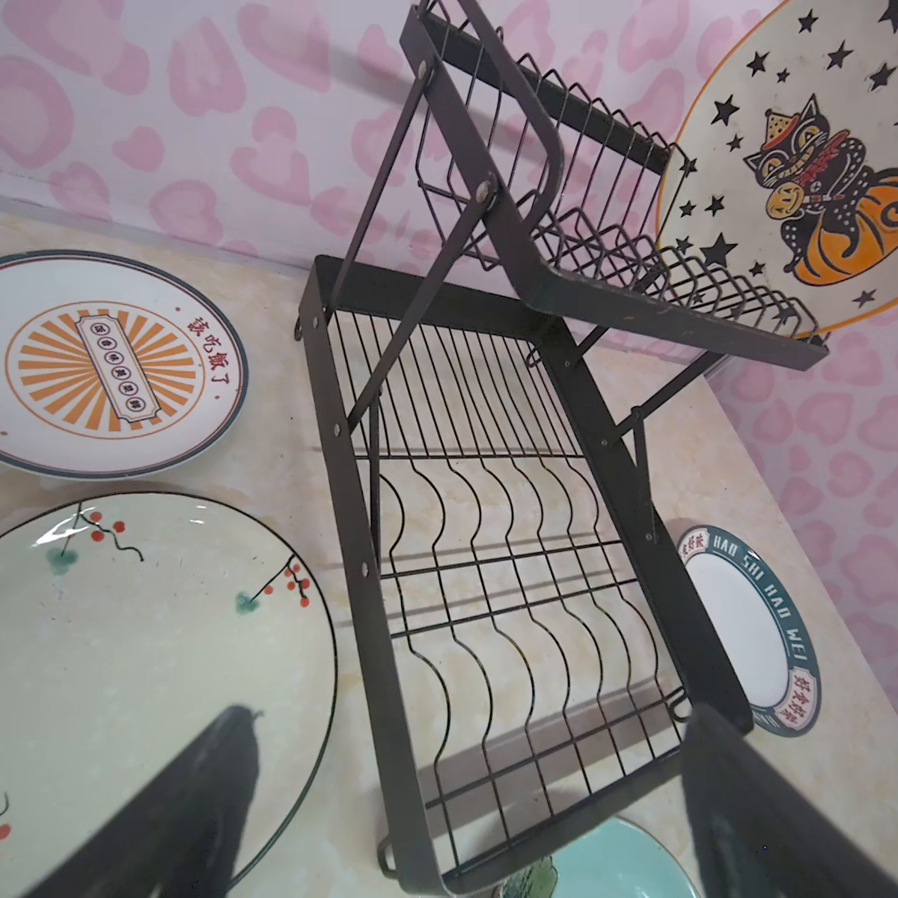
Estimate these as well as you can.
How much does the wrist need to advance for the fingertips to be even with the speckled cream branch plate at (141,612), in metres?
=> The speckled cream branch plate at (141,612) is 0.155 metres ahead.
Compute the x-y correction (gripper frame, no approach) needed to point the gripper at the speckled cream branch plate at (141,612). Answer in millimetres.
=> The alignment correction needed for the speckled cream branch plate at (141,612) in the gripper's own frame is 178 millimetres left and 116 millimetres down.
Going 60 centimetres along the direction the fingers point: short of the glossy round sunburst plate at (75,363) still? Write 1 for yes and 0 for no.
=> 0
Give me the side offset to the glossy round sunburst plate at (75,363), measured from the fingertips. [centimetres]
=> Close to 25.5 centimetres left.
